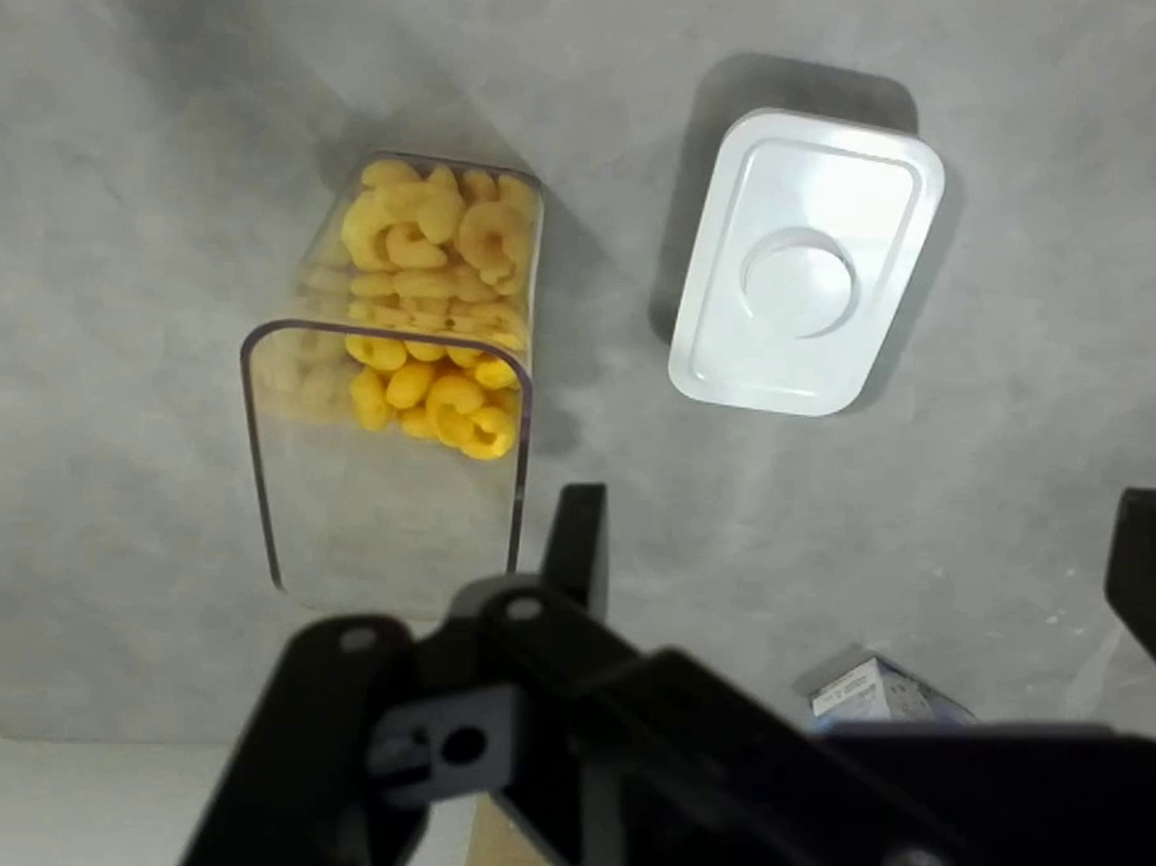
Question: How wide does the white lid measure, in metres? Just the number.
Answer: 0.106

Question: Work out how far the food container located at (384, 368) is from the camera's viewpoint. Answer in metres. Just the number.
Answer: 0.475

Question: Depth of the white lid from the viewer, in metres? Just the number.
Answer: 0.431

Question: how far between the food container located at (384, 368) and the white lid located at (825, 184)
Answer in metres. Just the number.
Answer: 0.238

